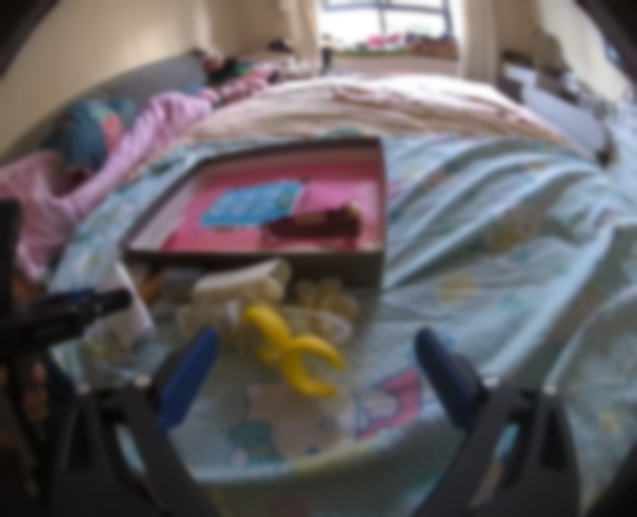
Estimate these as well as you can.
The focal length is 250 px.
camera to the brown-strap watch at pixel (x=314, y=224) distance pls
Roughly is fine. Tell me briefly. 19 cm or so.
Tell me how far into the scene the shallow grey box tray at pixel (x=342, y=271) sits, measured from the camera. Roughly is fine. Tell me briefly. 17 cm from the camera.
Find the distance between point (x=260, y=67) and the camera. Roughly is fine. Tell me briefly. Approximately 151 cm.
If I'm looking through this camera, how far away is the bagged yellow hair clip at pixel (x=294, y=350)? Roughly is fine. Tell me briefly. Looks like 12 cm.
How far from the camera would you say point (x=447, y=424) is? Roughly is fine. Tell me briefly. That's 8 cm.
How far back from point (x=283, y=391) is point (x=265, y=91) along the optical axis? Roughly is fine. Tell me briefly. It's 117 cm deeper.
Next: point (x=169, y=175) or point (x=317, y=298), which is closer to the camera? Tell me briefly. Point (x=317, y=298), it seems.
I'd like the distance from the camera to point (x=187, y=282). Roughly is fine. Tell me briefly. 17 cm or so.
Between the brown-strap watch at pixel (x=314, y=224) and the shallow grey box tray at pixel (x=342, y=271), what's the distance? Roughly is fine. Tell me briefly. Just about 5 cm.
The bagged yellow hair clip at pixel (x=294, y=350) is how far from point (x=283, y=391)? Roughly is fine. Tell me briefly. That's roughly 4 cm.
